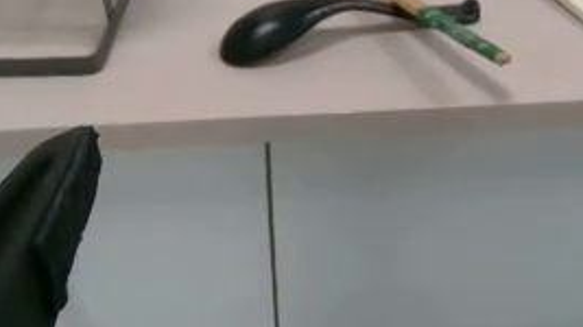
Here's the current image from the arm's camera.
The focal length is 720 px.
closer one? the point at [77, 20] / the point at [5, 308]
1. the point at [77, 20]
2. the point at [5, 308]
2
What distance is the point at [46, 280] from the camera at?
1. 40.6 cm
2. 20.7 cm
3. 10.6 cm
3
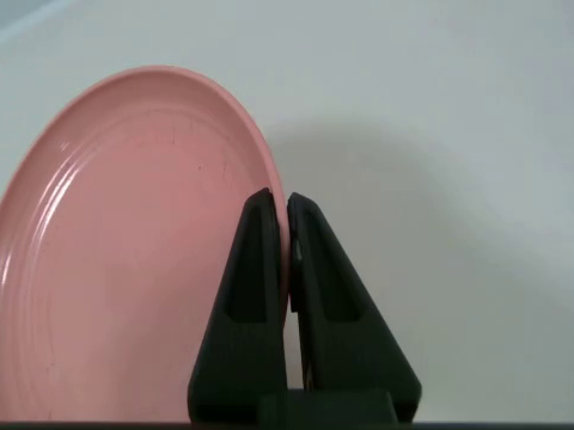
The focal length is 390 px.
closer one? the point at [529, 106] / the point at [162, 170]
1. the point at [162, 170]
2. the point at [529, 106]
1
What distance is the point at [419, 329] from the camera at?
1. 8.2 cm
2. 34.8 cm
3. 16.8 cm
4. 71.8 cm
3
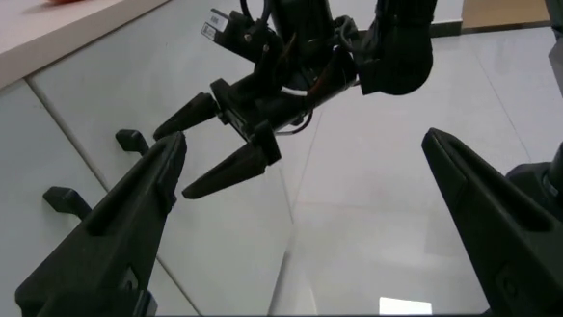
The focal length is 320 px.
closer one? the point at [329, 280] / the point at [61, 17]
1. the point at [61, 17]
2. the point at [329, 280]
1
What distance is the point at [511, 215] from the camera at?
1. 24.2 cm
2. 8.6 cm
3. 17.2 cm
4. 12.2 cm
2
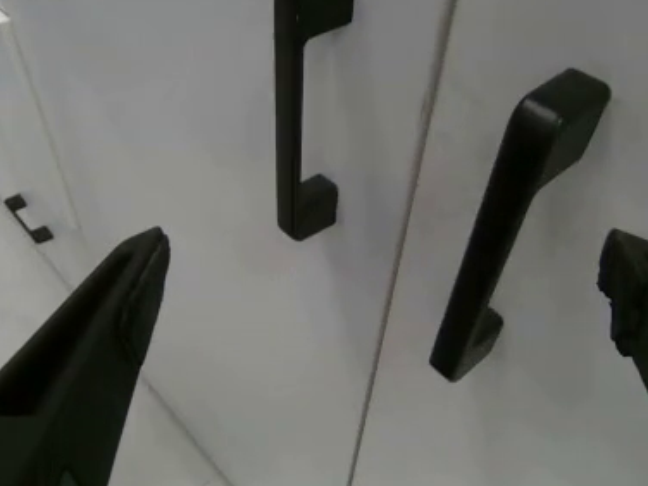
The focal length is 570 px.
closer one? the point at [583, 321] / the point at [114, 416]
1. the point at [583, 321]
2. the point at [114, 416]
2
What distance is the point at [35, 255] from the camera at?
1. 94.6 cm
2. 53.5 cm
1
